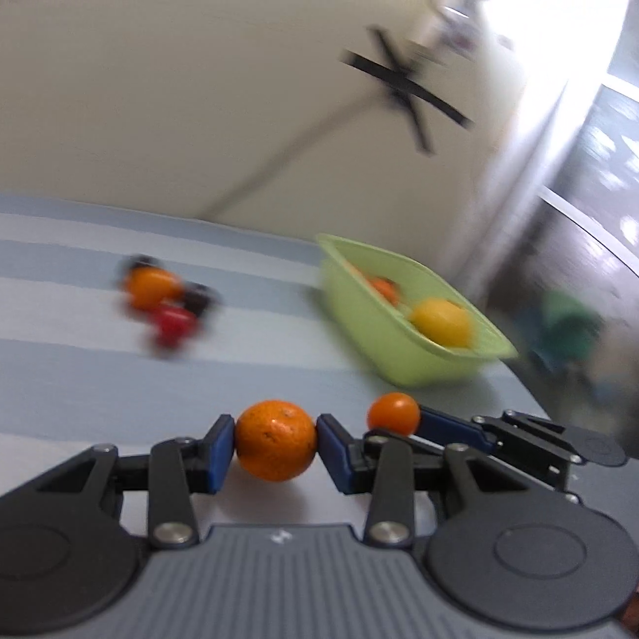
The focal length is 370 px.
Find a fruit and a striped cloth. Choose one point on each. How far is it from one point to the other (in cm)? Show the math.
Fruit: at (275, 442), depth ~ 13.0 cm
Striped cloth: at (14, 360), depth ~ 15.4 cm
Difference in the image plane ~ 14.0 cm
Depth difference = 15.4 - 13.0 = 2.4 cm
Total distance = sqrt(difference in the image plane**2 + depth difference**2) = sqrt(14.0**2 + 2.4**2) = 14.2 cm
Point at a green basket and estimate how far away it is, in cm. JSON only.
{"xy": [404, 356], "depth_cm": 25.4}
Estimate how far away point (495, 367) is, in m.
0.397
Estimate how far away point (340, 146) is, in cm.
41.5
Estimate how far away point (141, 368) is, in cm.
19.1
